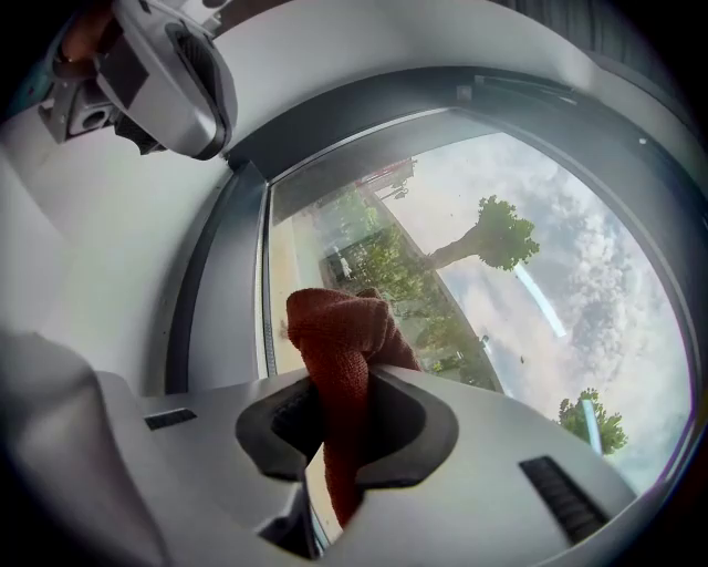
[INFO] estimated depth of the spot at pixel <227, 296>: 14.6 cm
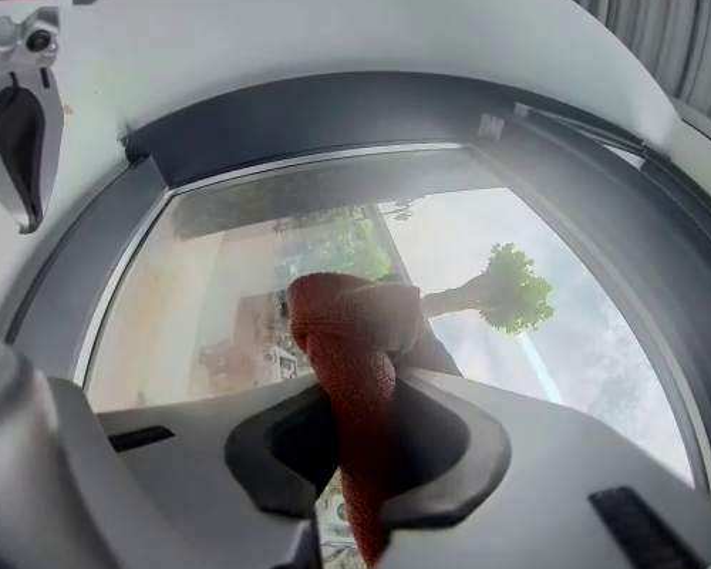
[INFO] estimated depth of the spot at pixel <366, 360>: 8.5 cm
